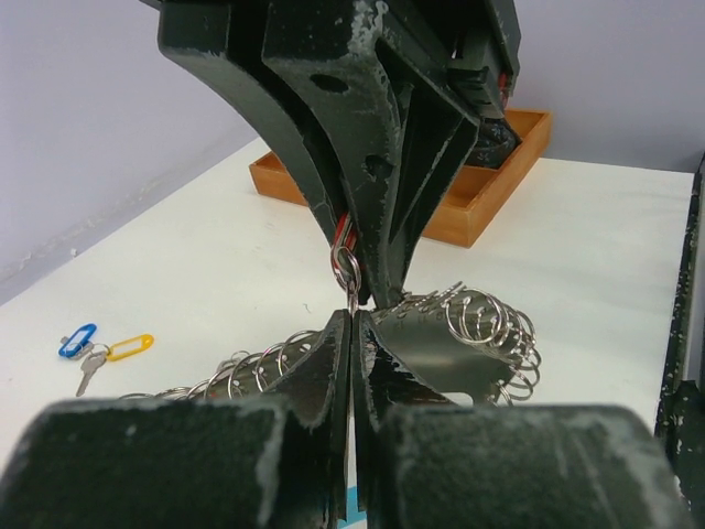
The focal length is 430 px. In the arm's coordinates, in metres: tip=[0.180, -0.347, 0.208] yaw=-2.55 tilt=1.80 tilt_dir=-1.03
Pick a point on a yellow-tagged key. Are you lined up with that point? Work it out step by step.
Yellow-tagged key: at (138, 344)
Spot straight below the gripper: (352, 319)
Offset right in the image ≈ -0.267 m
Offset up in the image ≈ 0.201 m (measured parallel to the ground, though from here the point appears below the landing spot)
Image right, in the arm's axes = (cos(yaw), sin(yaw)) = (cos(-2.55), sin(-2.55)) = (-0.830, -0.558)
Image up, in the arm's axes = (-sin(yaw), cos(yaw)) = (0.558, -0.830)
Move = offset right · image right + offset up · image up = -0.267 · (-0.830, -0.558) + 0.201 · (0.558, -0.830) = (0.334, -0.018) m
Target = tip + move = (0.180, -0.347) + (0.334, -0.018) = (0.514, -0.365) m
Distance to move = √(0.334² + (-0.018)²) = 0.334 m
Lined up (within 0.02 m)? 0.334 ≥ 0.02, so no
